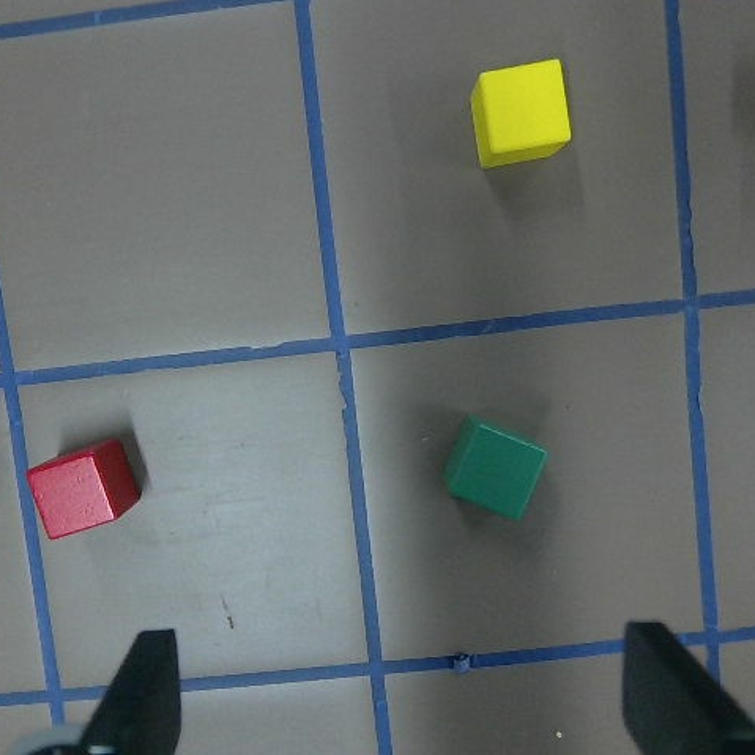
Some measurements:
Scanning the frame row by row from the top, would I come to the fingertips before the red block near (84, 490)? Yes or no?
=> No.
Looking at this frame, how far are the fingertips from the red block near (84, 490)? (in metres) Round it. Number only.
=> 0.36
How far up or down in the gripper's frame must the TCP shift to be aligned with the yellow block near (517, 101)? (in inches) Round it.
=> 8 up
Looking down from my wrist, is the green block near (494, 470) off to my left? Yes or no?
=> No.
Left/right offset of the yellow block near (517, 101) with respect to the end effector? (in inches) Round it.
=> 4 right
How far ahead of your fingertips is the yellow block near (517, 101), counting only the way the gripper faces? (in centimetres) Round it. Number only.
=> 31
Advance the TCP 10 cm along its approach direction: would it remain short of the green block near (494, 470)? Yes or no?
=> Yes.
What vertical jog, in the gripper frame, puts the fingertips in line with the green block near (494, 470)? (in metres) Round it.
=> 0.03 down
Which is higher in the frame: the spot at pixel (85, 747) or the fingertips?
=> The fingertips.
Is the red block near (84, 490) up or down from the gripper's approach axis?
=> down
